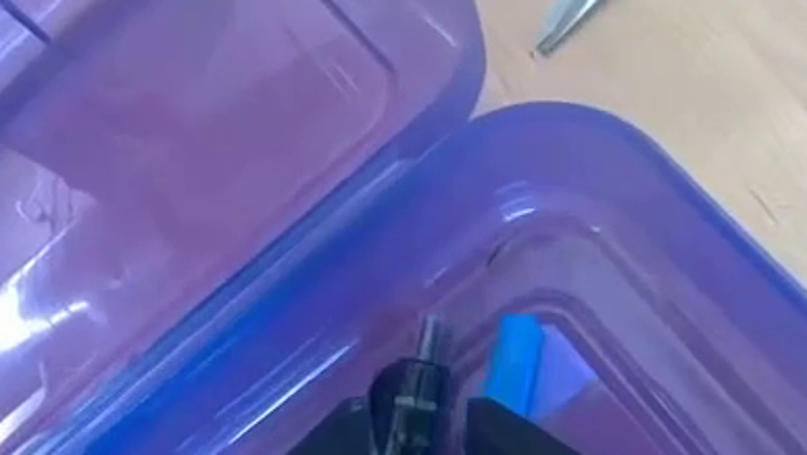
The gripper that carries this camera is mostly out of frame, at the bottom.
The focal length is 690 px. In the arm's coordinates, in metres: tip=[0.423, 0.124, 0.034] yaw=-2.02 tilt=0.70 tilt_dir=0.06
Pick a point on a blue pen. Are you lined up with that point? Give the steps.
Blue pen: at (516, 360)
Spot straight below the gripper: (484, 451)
Error right in the picture ≈ 0.010 m
Error up in the picture ≈ 0.017 m
Picture right, in the arm's axes = (cos(yaw), sin(yaw)) = (cos(-2.02), sin(-2.02)) = (-0.434, -0.901)
Picture up, in the arm's axes = (-sin(yaw), cos(yaw)) = (0.901, -0.434)
Move = error right · picture right + error up · picture up = 0.010 · (-0.434, -0.901) + 0.017 · (0.901, -0.434) = (0.011, -0.016) m
New position = tip + move = (0.423, 0.124) + (0.011, -0.016) = (0.434, 0.108) m
Distance to move = √(0.011² + (-0.016)²) = 0.019 m
Lined up (within 0.02 m)? 0.019 < 0.02, so yes
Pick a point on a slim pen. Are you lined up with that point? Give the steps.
Slim pen: at (401, 441)
Spot straight below the gripper: (484, 451)
Error right in the picture ≈ -0.012 m
Error up in the picture ≈ 0.002 m
Picture right, in the arm's axes = (cos(yaw), sin(yaw)) = (cos(-2.02), sin(-2.02)) = (-0.434, -0.901)
Picture up, in the arm's axes = (-sin(yaw), cos(yaw)) = (0.901, -0.434)
Move = error right · picture right + error up · picture up = -0.012 · (-0.434, -0.901) + 0.002 · (0.901, -0.434) = (0.007, 0.010) m
New position = tip + move = (0.423, 0.124) + (0.007, 0.010) = (0.430, 0.134) m
Distance to move = √(0.007² + 0.010²) = 0.012 m
Lined up (within 0.02 m)? 0.012 < 0.02, so yes
